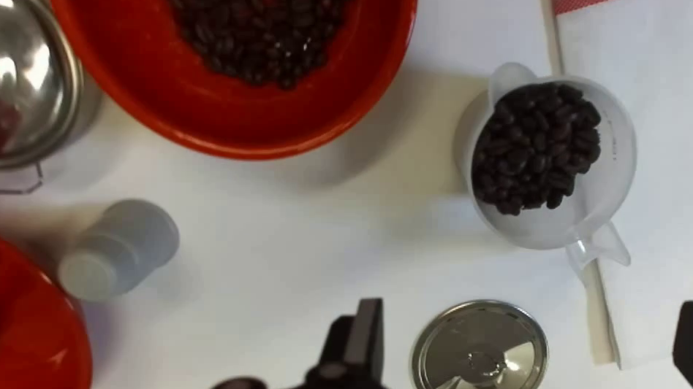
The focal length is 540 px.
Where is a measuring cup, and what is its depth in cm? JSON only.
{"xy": [574, 226], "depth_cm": 34.2}
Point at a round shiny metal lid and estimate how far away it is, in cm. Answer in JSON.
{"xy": [479, 352], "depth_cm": 37.6}
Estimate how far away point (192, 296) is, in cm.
34.5
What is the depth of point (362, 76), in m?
0.278
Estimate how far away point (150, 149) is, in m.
0.311
